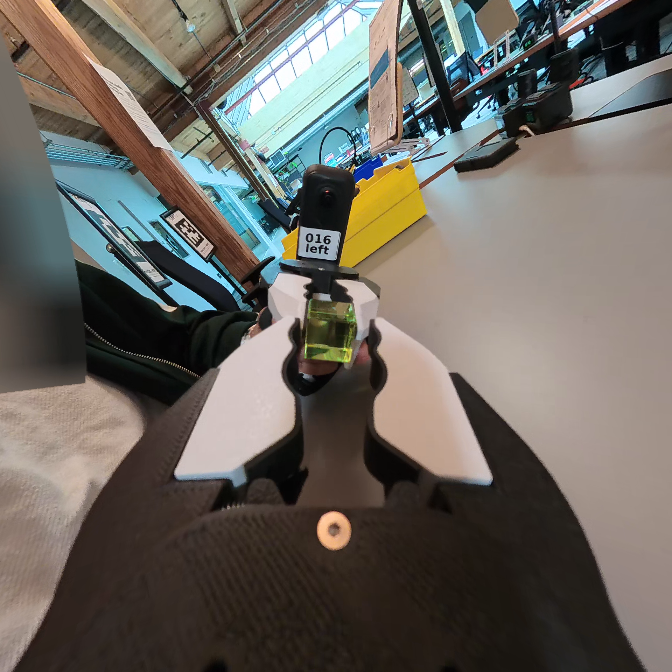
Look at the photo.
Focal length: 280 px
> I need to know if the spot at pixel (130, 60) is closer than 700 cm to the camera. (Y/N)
Y.
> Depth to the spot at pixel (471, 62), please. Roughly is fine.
Approx. 400 cm.
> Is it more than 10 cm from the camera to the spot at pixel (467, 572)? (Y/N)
N.
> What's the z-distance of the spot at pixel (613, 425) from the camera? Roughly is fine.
Approx. 14 cm.
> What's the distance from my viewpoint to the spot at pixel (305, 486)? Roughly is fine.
Approx. 22 cm.
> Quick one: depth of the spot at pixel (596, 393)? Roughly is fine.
Approx. 15 cm.
